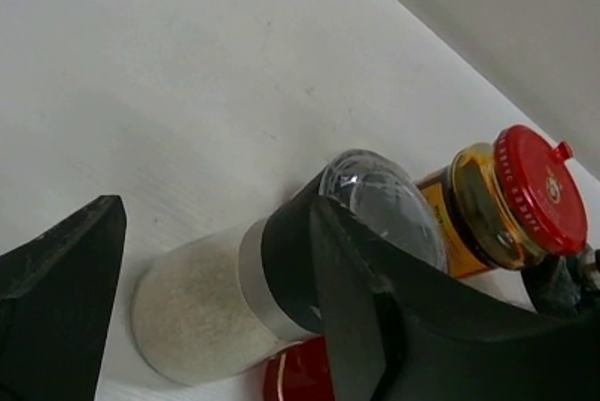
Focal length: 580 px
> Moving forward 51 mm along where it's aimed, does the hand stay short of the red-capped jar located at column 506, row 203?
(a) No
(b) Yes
(b)
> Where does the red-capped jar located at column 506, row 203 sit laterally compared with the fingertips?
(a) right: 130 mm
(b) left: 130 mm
(a)
